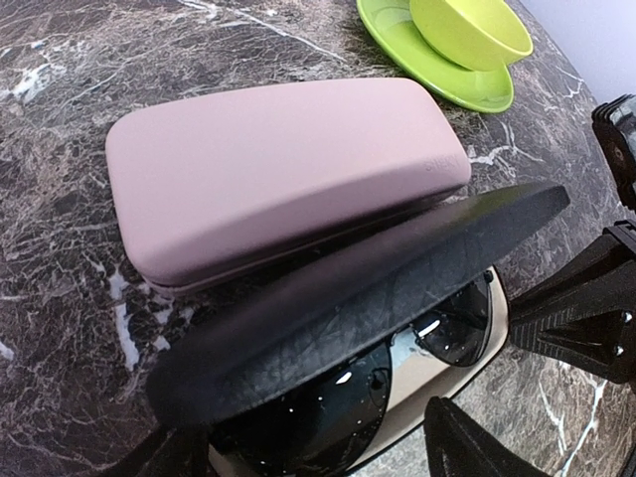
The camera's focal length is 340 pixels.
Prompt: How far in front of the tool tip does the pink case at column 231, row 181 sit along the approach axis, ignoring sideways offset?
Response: Approximately 5.1 cm

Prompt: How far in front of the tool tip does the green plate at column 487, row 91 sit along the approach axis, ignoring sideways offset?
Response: Approximately 19.8 cm

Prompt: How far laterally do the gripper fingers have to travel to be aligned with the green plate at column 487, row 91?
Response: Right by 14.0 cm

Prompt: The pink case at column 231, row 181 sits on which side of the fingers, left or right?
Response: Left

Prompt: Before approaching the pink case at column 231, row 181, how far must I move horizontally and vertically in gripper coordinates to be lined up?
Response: Left by 3.0 cm / up by 5.9 cm

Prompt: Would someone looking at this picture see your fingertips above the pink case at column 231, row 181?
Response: No

